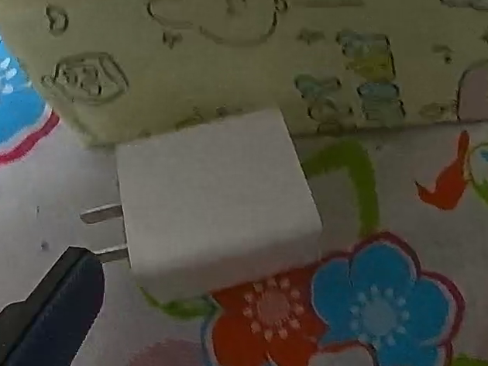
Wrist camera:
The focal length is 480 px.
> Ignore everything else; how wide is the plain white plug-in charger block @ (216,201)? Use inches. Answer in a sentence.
The width of the plain white plug-in charger block @ (216,201) is 1.8 inches.
